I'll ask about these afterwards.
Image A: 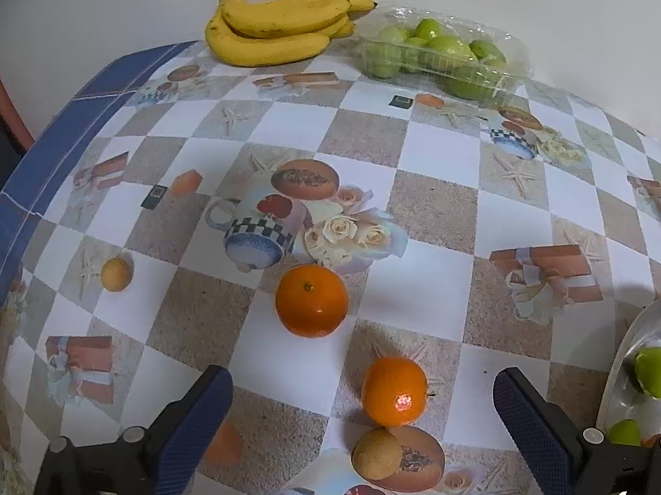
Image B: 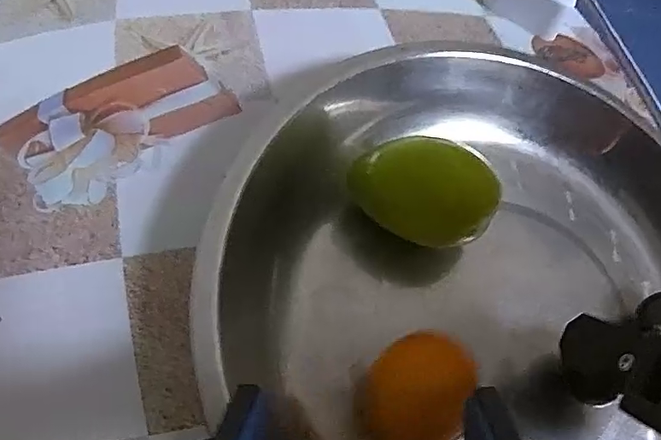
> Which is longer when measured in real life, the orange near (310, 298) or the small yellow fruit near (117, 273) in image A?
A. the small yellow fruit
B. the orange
B
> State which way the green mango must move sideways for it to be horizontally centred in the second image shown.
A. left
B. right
A
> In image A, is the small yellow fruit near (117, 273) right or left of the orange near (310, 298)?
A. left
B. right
A
